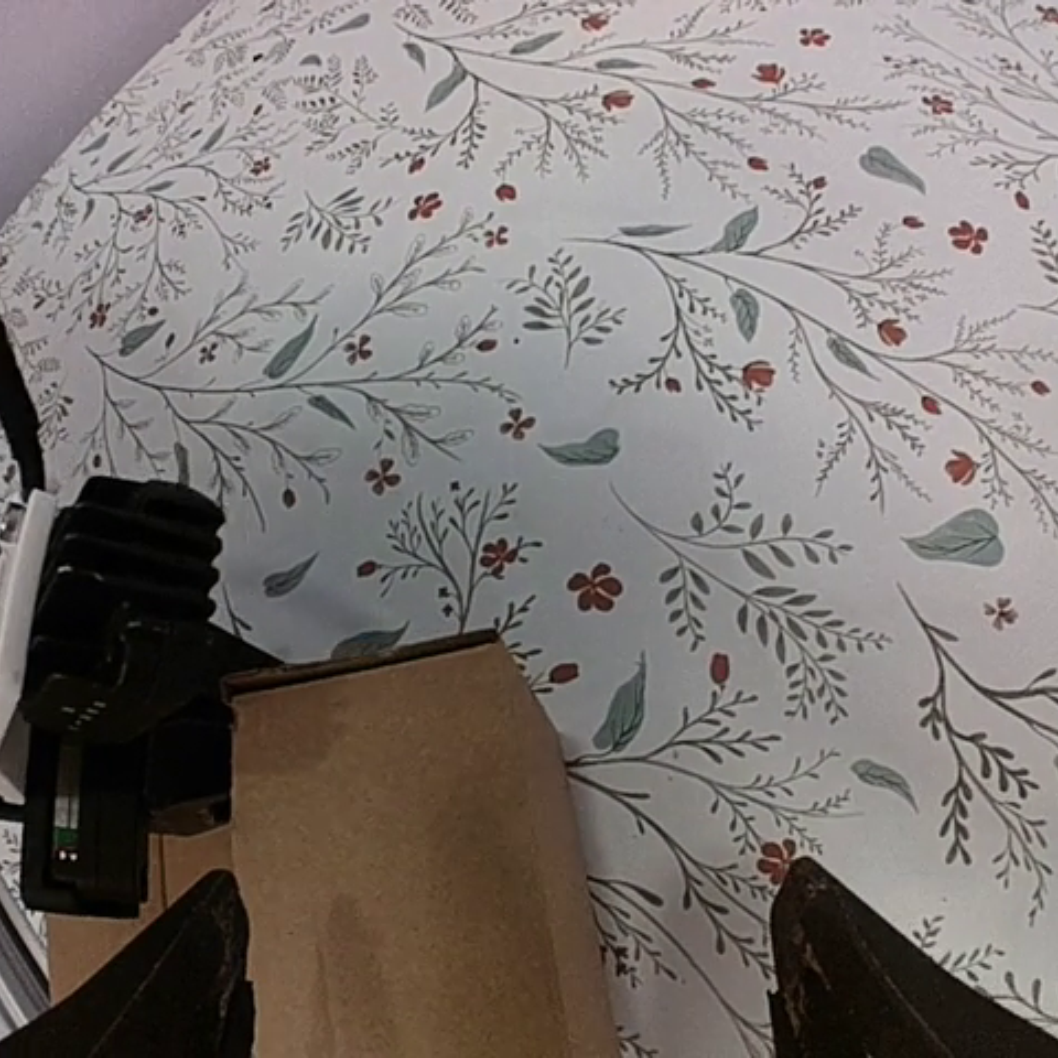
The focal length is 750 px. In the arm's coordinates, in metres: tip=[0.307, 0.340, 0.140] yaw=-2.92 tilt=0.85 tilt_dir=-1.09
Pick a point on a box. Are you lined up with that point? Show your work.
Box: at (400, 843)
Where the gripper would land if it went straight down: (554, 889)
Error right in the image ≈ -0.030 m
Error up in the image ≈ 0.009 m
Image right, in the arm's axes = (cos(yaw), sin(yaw)) = (cos(-2.92), sin(-2.92)) = (-0.976, -0.220)
Image up, in the arm's axes = (-sin(yaw), cos(yaw)) = (0.220, -0.976)
Move = error right × image right + error up × image up = -0.030 × (-0.976, -0.220) + 0.009 × (0.220, -0.976) = (0.031, -0.002) m
Goal = tip + move = (0.307, 0.340) + (0.031, -0.002) = (0.338, 0.338) m
Length of the move = √(0.031² + (-0.002)²) = 0.031 m
Lined up (within 0.02 m)? 0.031 ≥ 0.02, so no
